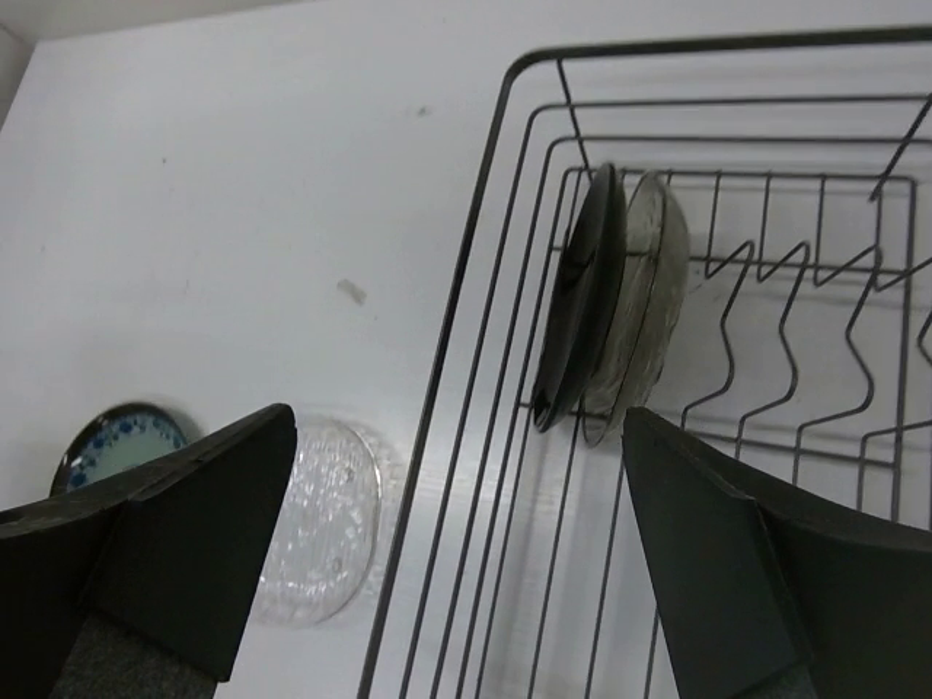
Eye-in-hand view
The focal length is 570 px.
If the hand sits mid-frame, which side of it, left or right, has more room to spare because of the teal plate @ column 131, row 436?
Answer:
right
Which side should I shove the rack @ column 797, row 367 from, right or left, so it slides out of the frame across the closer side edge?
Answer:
left
